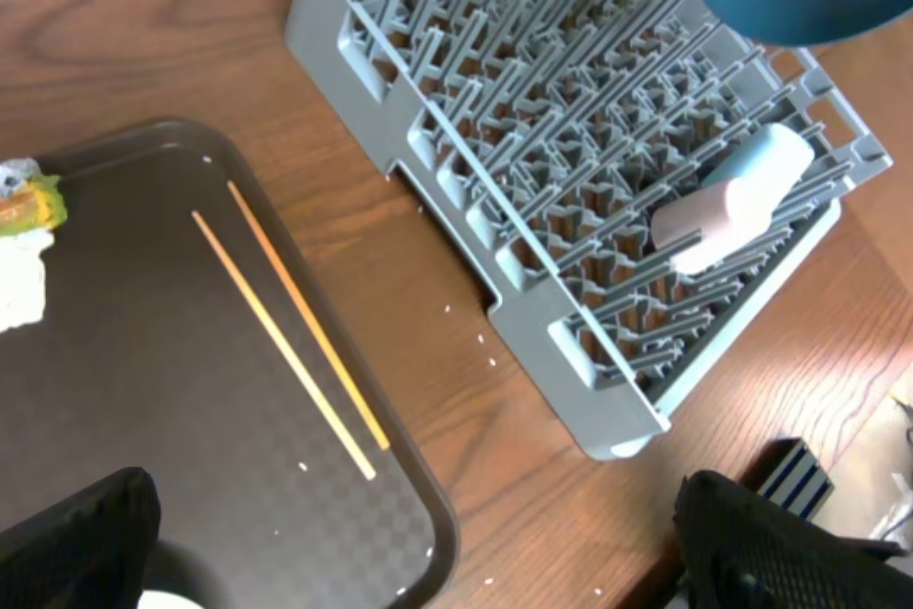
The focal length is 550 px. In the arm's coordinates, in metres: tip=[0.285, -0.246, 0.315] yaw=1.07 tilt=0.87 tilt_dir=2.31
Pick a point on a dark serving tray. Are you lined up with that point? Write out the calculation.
Dark serving tray: pixel (149, 383)
Going straight down, the gripper lands at: (251, 502)
Offset right in the picture ≈ -0.074 m
Offset up in the picture ≈ 0.076 m
Picture right, in the arm's axes = (cos(yaw), sin(yaw)) = (cos(1.07), sin(1.07)) = (0.480, 0.877)
Picture up, in the arm's axes = (-sin(yaw), cos(yaw)) = (-0.877, 0.480)
Move = offset right * picture right + offset up * picture up = -0.074 * (0.480, 0.877) + 0.076 * (-0.877, 0.480) = (-0.102, -0.028) m
Goal = tip + move = (0.285, -0.246) + (-0.102, -0.028) = (0.183, -0.274) m
Length of the move = sqrt((-0.102)^2 + (-0.028)^2) = 0.106 m
Lined up (within 0.02 m)? 0.106 >= 0.02, so no
